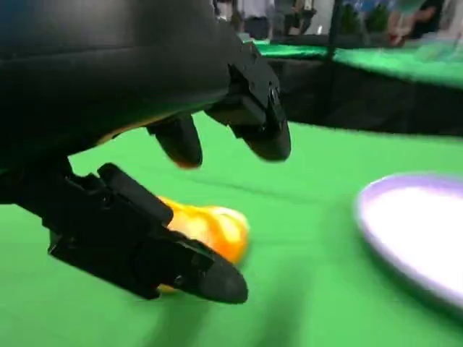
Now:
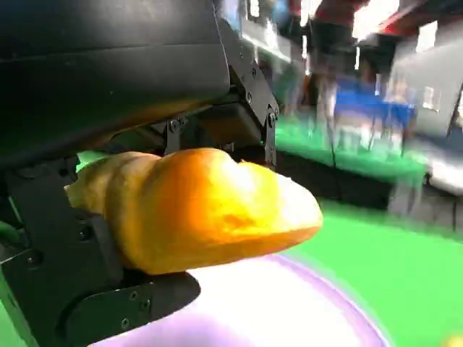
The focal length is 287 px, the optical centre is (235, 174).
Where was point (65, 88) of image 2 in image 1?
on the gripper
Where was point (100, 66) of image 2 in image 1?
on the gripper
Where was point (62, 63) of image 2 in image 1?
on the gripper
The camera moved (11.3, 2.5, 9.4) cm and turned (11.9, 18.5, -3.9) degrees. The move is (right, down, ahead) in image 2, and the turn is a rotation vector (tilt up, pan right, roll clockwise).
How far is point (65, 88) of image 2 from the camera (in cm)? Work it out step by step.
In image 1: it moves with the camera, so can't triangulate
Estimated depth ≈ 5.5 cm
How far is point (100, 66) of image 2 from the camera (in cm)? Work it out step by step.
In image 1: it moves with the camera, so can't triangulate
Estimated depth ≈ 5.8 cm
